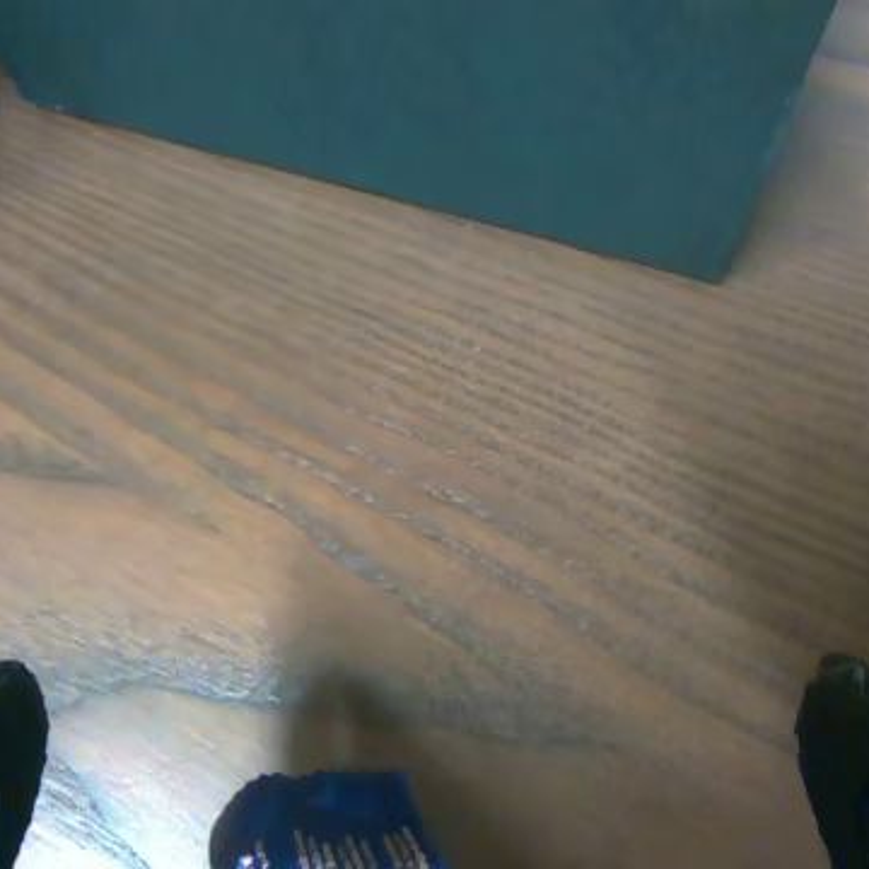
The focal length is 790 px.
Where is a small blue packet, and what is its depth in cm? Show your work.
Pixel: (329, 819)
Opposite edges: (218, 820), (418, 820)
Size in pixels = 418 - 218 = 200 px
Real size ~ 3.1 cm
Depth = focal length * real size / size in pixels = 790 * 3.1 / 200 = 12.2 cm
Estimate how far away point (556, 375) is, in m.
0.176
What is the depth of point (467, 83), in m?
0.157
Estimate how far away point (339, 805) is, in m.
0.121
